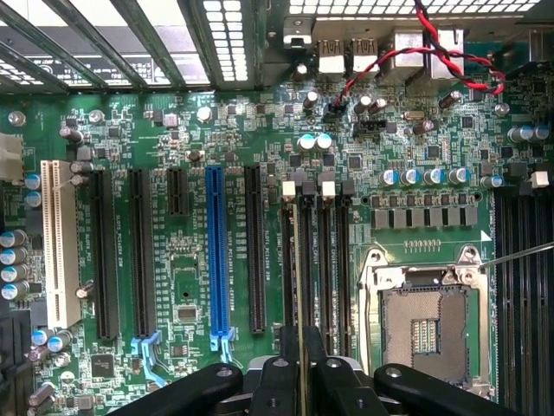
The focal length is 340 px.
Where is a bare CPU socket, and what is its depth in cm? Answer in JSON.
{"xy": [426, 325], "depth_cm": 19.5}
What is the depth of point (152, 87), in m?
0.183
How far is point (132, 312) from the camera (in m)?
0.188
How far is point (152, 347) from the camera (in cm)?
18.2
